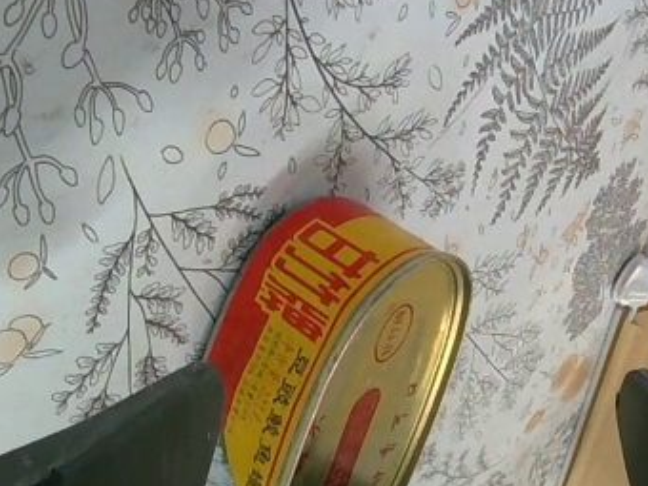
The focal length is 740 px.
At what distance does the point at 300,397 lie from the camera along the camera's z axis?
19.4 cm

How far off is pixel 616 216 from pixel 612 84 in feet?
0.345

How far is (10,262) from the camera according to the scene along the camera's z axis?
0.168 m

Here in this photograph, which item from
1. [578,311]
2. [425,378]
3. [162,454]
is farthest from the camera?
[578,311]

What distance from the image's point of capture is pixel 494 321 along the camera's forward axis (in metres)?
0.356

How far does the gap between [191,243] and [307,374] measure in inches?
1.79

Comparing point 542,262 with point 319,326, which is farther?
point 542,262

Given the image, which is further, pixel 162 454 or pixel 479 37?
pixel 479 37

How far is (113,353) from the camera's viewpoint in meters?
0.199

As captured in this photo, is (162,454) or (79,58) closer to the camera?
(162,454)

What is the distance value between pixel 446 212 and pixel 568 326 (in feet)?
0.656

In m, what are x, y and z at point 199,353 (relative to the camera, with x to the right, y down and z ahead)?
(-0.036, 0.032, 0.221)

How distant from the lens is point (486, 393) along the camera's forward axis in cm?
39.3

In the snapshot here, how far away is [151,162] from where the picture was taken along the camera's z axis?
0.591 ft

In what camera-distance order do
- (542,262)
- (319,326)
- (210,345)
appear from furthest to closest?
(542,262) > (210,345) > (319,326)

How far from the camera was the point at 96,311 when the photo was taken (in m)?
0.189

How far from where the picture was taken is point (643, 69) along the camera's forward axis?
341 mm

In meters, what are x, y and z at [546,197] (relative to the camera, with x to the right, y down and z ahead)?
(0.102, -0.021, 0.332)

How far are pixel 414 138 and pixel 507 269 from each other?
0.120 meters

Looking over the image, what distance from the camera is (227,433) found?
210 millimetres

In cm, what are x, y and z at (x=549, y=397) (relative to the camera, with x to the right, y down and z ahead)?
(15.1, 10.3, 47.7)

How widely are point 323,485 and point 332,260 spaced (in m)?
0.075

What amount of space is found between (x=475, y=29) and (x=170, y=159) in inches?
4.48
